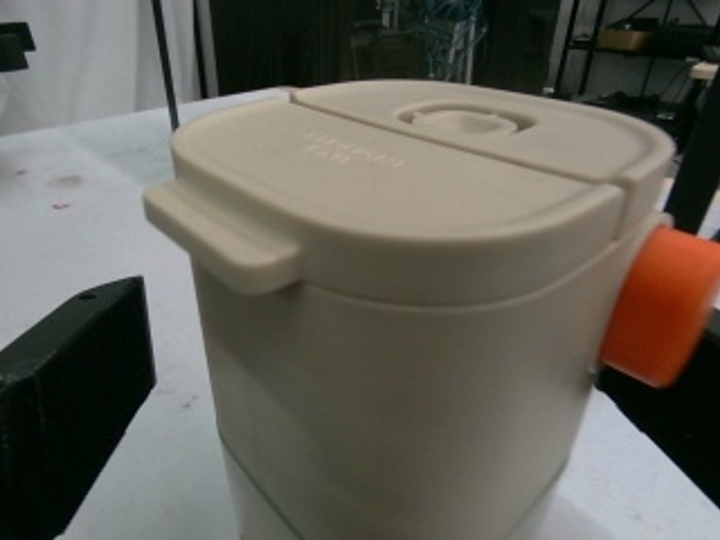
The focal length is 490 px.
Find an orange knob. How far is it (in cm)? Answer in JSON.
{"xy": [664, 302], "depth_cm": 5.2}
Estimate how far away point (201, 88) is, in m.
1.919
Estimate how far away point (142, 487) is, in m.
0.162
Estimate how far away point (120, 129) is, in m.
0.520
